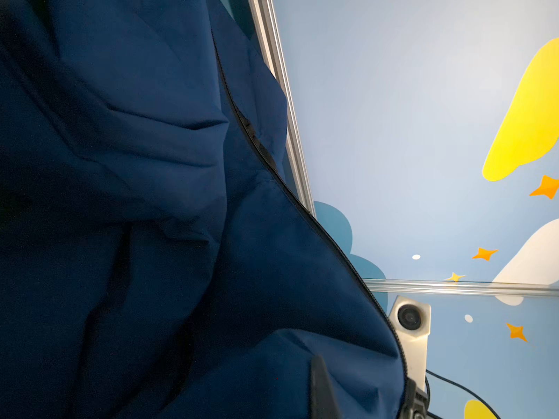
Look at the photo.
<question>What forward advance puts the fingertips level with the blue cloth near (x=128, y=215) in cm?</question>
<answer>8.4 cm</answer>
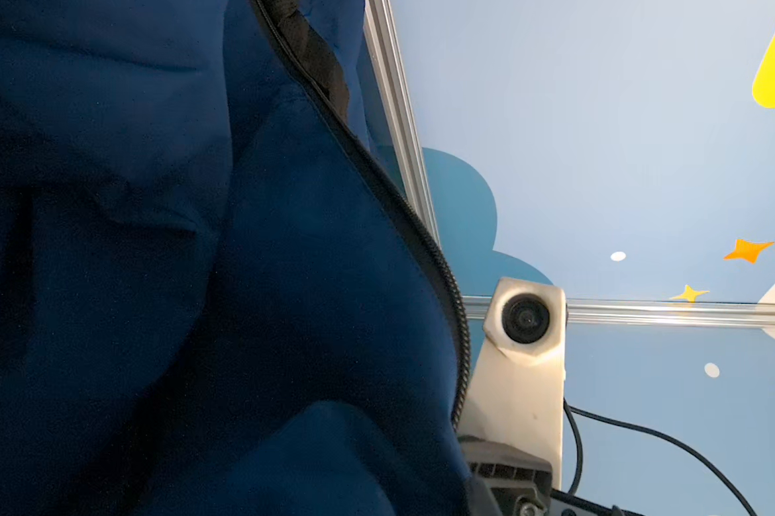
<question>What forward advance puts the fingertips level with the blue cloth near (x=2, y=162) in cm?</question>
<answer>6.6 cm</answer>
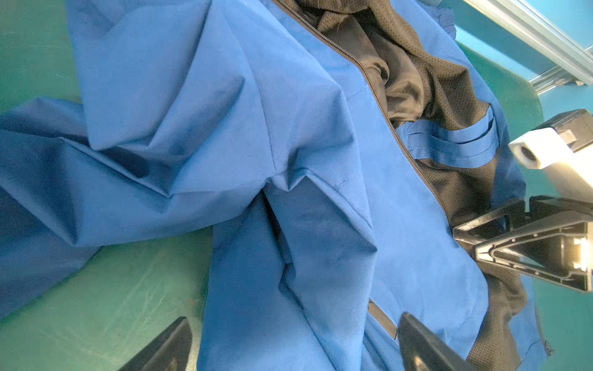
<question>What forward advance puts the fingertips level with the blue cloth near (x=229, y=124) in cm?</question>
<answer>4.6 cm</answer>
